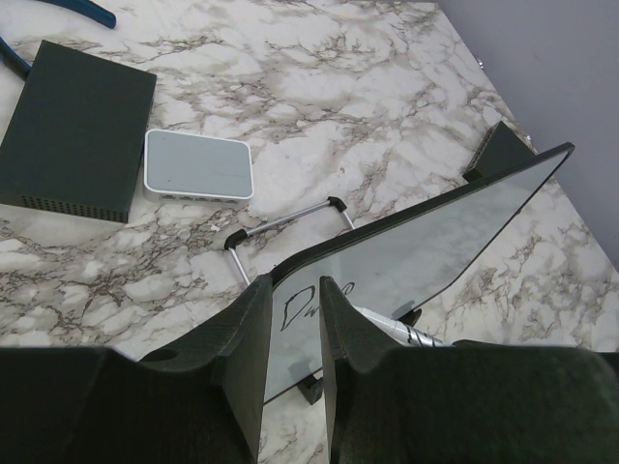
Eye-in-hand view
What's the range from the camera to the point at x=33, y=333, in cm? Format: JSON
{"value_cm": 27.8}

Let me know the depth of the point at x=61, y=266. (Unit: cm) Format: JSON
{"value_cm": 30.3}

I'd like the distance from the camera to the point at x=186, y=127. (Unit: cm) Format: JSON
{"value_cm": 40.3}

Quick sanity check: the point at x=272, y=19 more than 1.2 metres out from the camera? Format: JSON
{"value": false}

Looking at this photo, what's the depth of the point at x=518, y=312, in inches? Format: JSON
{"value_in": 20.5}

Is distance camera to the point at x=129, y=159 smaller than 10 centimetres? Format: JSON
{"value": false}

